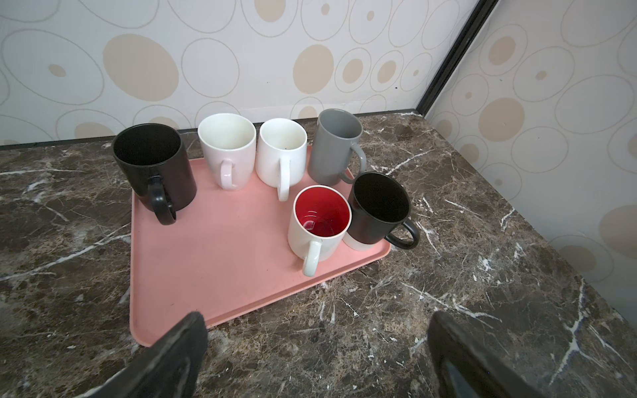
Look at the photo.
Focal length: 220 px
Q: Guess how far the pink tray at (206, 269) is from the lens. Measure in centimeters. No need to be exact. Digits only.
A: 31
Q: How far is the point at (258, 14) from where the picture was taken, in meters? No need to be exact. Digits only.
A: 0.40
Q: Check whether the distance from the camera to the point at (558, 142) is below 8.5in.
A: no
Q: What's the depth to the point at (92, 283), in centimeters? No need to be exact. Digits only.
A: 28
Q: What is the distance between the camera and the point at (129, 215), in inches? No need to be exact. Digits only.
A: 13
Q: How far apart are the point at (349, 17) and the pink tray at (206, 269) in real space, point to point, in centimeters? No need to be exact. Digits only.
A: 53
